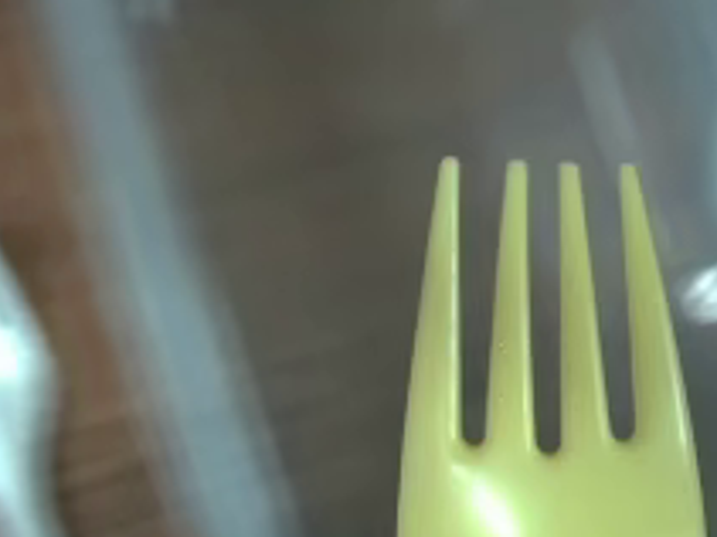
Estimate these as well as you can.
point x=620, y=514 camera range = 90 millimetres
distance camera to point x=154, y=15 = 284 millimetres
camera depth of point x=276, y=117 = 283 millimetres
